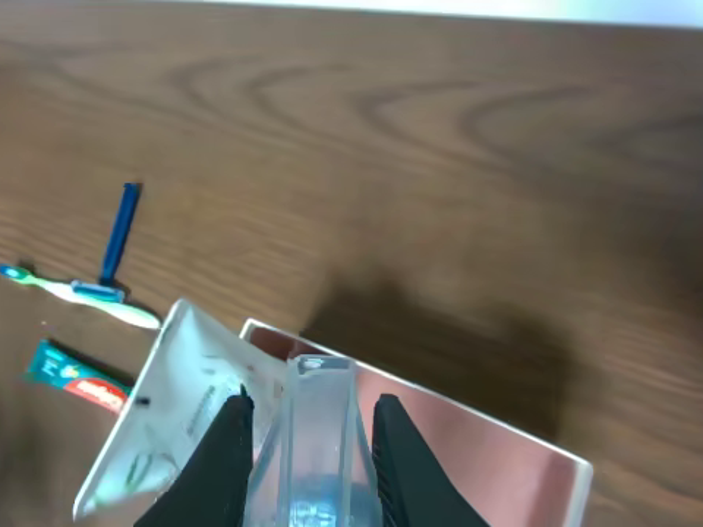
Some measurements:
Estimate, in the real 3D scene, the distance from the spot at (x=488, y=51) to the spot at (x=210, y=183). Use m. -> 0.265
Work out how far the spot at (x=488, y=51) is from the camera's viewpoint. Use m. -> 0.404
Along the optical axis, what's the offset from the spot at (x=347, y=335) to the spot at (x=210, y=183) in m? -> 0.065
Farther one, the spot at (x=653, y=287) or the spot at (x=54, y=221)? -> spot at (x=54, y=221)
